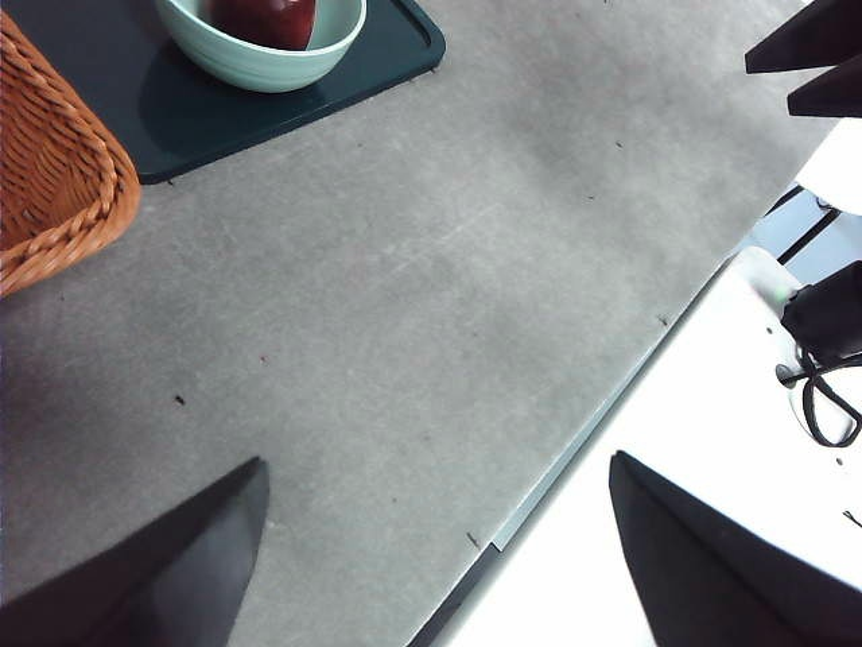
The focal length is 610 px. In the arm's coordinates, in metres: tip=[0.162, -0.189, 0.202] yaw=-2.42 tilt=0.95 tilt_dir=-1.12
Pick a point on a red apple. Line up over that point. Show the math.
Red apple: at (271, 23)
Going straight down, the gripper lands at: (300, 594)
Offset right in the picture: about -0.059 m
Offset up in the picture: about 0.286 m
Picture right, in the arm's axes = (cos(yaw), sin(yaw)) = (cos(-2.42), sin(-2.42)) = (-0.751, -0.661)
Picture up, in the arm's axes = (-sin(yaw), cos(yaw)) = (0.661, -0.751)
Move = offset right * picture right + offset up * picture up = -0.059 * (-0.751, -0.661) + 0.286 * (0.661, -0.751) = (0.233, -0.176) m
Target = tip + move = (0.162, -0.189) + (0.233, -0.176) = (0.395, -0.365) m
Length of the move = sqrt(0.233^2 + (-0.176)^2) = 0.292 m
Lined up to begin with (within 0.02 m)? 0.292 >= 0.02, so no
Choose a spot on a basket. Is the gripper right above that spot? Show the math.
Basket: at (70, 188)
Going straight down, the gripper lands at: (300, 594)
Offset right in the picture: about -0.124 m
Offset up in the picture: about 0.150 m
Picture right, in the arm's axes = (cos(yaw), sin(yaw)) = (cos(-2.42), sin(-2.42)) = (-0.751, -0.661)
Picture up, in the arm's axes = (-sin(yaw), cos(yaw)) = (0.661, -0.751)
Move = offset right * picture right + offset up * picture up = -0.124 * (-0.751, -0.661) + 0.150 * (0.661, -0.751) = (0.192, -0.031) m
Target = tip + move = (0.162, -0.189) + (0.192, -0.031) = (0.354, -0.220) m
Length of the move = sqrt(0.192^2 + (-0.031)^2) = 0.194 m
Lined up (within 0.02 m)? 0.194 >= 0.02, so no
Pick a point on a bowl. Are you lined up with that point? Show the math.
Bowl: at (249, 66)
Going straight down, the gripper lands at: (300, 594)
Offset right in the picture: about -0.064 m
Offset up in the picture: about 0.251 m
Picture right, in the arm's axes = (cos(yaw), sin(yaw)) = (cos(-2.42), sin(-2.42)) = (-0.751, -0.661)
Picture up, in the arm's axes = (-sin(yaw), cos(yaw)) = (0.661, -0.751)
Move = offset right * picture right + offset up * picture up = -0.064 * (-0.751, -0.661) + 0.251 * (0.661, -0.751) = (0.214, -0.146) m
Target = tip + move = (0.162, -0.189) + (0.214, -0.146) = (0.376, -0.335) m
Length of the move = sqrt(0.214^2 + (-0.146)^2) = 0.259 m
Lined up (within 0.02 m)? 0.259 >= 0.02, so no
